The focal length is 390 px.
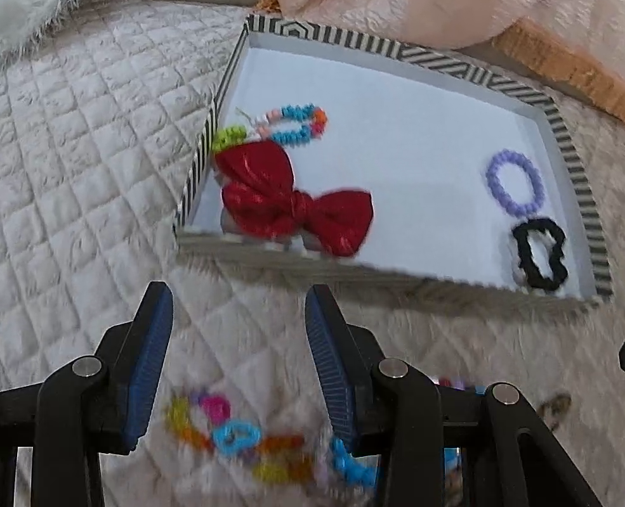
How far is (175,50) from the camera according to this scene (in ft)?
1.05

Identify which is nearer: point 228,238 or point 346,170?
point 228,238

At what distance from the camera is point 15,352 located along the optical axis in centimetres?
18.0

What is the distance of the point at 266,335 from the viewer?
0.731ft

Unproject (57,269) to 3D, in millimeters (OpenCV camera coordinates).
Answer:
(-159, 15, 210)

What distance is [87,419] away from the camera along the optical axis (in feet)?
0.20

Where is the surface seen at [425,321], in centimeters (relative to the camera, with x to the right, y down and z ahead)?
(7.4, 4.5, 24.6)

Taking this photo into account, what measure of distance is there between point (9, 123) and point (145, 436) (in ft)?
0.92

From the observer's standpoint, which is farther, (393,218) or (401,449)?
(393,218)

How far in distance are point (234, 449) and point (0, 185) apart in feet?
0.82

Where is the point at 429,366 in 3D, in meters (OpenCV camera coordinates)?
(0.075, 0.072, 0.234)

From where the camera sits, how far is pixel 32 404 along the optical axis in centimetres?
6.2

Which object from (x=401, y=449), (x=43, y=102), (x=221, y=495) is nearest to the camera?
(x=401, y=449)

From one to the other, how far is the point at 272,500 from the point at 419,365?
117 mm

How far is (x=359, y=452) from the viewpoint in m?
0.07

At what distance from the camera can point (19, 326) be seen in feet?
0.62

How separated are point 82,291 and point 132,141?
0.413 feet

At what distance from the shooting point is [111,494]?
0.16 m

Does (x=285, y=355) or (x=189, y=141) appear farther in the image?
(x=189, y=141)

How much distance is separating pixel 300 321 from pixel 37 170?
222mm

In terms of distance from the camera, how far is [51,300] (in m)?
0.20

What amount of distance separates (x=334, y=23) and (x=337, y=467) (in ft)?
1.32

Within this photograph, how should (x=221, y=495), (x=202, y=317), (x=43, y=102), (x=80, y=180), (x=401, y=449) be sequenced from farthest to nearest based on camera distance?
1. (x=43, y=102)
2. (x=80, y=180)
3. (x=202, y=317)
4. (x=221, y=495)
5. (x=401, y=449)
